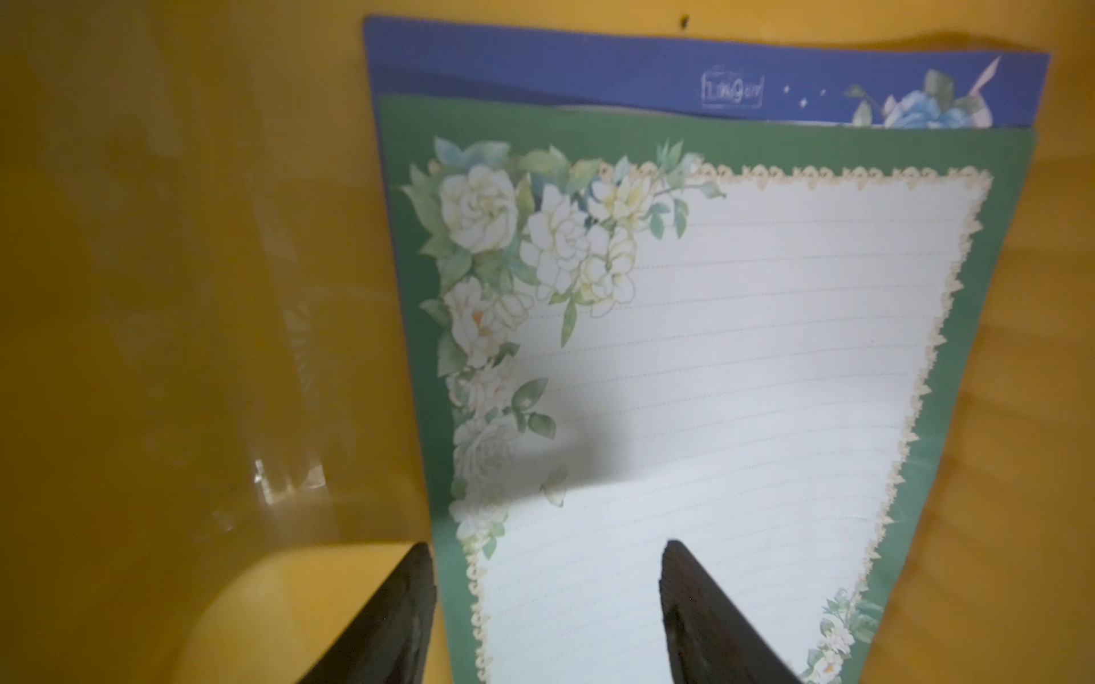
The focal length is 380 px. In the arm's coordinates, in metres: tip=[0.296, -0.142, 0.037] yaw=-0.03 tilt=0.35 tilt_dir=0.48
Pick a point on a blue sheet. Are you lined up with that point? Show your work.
Blue sheet: at (593, 70)
Where the gripper would land: (537, 529)
Offset right in the picture ≈ 0.013 m
Offset up in the picture ≈ 0.102 m
Picture right, in the arm's axes = (cos(yaw), sin(yaw)) = (cos(-0.03), sin(-0.03)) = (1.000, -0.030)
Picture up, in the arm's axes = (-sin(yaw), cos(yaw)) = (0.030, 1.000)
Move = offset right · picture right + offset up · picture up = 0.013 · (1.000, -0.030) + 0.102 · (0.030, 1.000) = (0.016, 0.102) m
Target = tip + move = (0.296, -0.142) + (0.016, 0.102) = (0.312, -0.040) m
Length of the move = √(0.016² + 0.102²) = 0.103 m
Lined up (within 0.02 m)? 0.103 ≥ 0.02, so no
